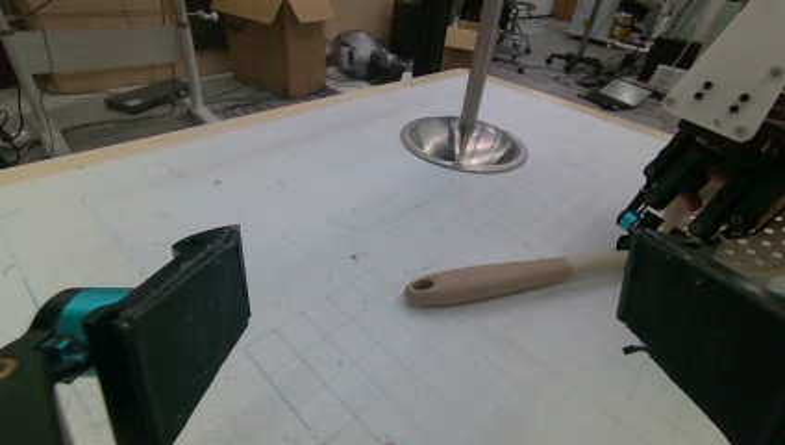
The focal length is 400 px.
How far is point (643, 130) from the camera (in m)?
0.611
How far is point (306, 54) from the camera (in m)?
2.149
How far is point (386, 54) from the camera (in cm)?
248.2
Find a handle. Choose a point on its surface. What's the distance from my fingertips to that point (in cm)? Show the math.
Where the fingertips would meet: pixel (429, 245), depth: about 11.2 cm
Handle: pixel (491, 279), depth: about 26.2 cm
Forward = object depth - fingertip depth = 26.2 - 11.2 = 15.0 cm
Right of the fingertips: about 5.5 cm
Down from the fingertips: about 3.1 cm
Distance = sqrt(forward^2 + right^2 + down^2) = sqrt(15.0^2 + 5.5^2 + 3.1^2) = 16.3 cm
